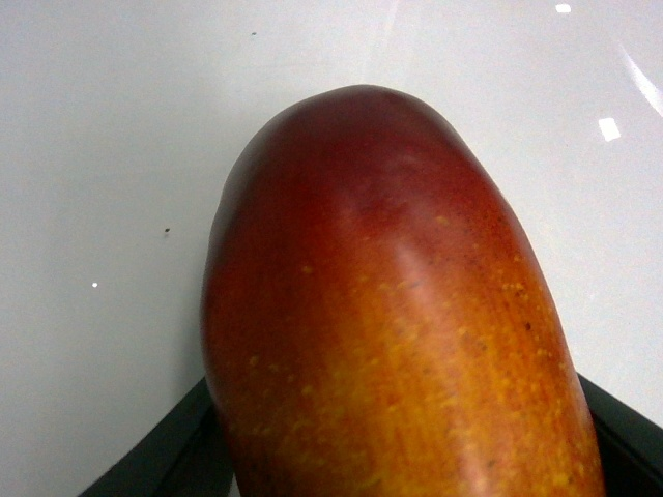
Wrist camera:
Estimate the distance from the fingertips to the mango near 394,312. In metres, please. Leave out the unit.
0.044
